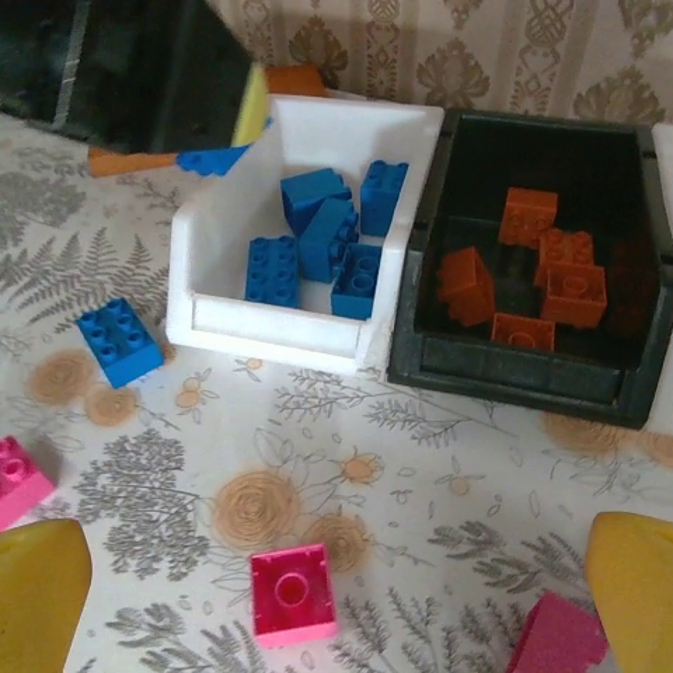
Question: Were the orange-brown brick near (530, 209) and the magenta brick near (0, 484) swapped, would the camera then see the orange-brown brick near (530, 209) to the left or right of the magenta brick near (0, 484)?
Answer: Left

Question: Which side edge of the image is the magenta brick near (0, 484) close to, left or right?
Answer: Left

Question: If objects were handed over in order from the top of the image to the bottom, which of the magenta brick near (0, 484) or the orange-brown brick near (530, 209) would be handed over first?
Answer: The orange-brown brick

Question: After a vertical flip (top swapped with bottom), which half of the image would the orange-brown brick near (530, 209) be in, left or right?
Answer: Right

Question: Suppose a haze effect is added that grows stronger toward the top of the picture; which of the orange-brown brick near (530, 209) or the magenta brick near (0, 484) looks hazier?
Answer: The orange-brown brick

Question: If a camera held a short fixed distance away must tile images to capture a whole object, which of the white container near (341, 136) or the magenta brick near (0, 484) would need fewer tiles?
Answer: The magenta brick

